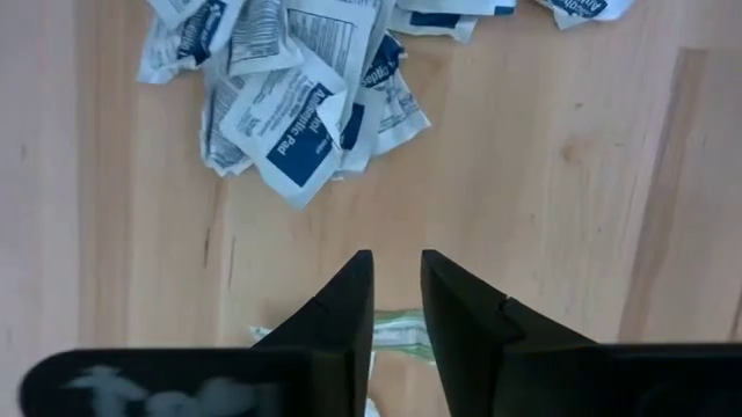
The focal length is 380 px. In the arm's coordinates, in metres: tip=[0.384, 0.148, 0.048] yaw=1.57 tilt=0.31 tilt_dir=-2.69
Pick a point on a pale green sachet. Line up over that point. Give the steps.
Pale green sachet: pixel (399, 331)
Where the gripper would land: (410, 241)
Gap right in the image ≈ -0.005 m
Gap up in the image ≈ -0.040 m
Image right, in the arm's axes = (cos(yaw), sin(yaw)) = (cos(1.57), sin(1.57)) = (0.001, 1.000)
Image up, in the arm's axes = (-sin(yaw), cos(yaw)) = (-1.000, 0.001)
Move = gap right × image right + gap up × image up = -0.005 × (0.001, 1.000) + (-0.040) × (-1.000, 0.001) = (0.040, -0.005) m
Goal = tip + move = (0.384, 0.148) + (0.040, -0.005) = (0.424, 0.143) m
Distance to move = √(0.040² + (-0.005)²) = 0.040 m
Already lined up (within 0.02 m)? 0.040 ≥ 0.02, so no
